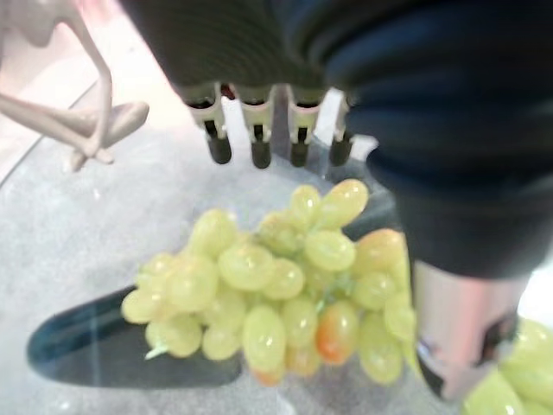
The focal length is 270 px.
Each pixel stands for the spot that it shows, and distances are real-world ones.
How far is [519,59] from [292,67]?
0.050 meters

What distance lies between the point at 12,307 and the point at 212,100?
0.880 metres

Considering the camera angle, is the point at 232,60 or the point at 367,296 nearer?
the point at 232,60

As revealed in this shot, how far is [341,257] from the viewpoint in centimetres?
12.7

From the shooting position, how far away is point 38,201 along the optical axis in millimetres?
873

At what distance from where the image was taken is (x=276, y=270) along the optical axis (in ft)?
0.431

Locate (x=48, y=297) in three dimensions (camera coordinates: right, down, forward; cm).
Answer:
(-57.0, 18.8, 65.5)

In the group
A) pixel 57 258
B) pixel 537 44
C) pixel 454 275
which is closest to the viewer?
pixel 537 44

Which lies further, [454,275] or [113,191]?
[113,191]

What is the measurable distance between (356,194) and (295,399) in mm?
467

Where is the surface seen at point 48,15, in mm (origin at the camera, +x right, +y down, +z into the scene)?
(-223, -198, 252)

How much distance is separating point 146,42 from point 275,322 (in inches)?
4.53

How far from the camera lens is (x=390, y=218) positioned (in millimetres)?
214

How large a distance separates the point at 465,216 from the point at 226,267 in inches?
3.93

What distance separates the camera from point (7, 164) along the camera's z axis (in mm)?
1090

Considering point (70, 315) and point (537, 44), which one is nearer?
point (537, 44)

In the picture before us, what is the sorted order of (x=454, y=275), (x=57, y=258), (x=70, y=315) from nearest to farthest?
(x=454, y=275), (x=70, y=315), (x=57, y=258)

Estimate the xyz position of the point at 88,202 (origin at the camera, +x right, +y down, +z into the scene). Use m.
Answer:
(-0.596, -0.058, 0.832)

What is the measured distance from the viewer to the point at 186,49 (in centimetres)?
6.8

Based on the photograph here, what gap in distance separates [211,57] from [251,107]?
0.147ft

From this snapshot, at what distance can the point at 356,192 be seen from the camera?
0.143 meters

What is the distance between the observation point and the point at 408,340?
116 mm

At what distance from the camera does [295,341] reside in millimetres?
131
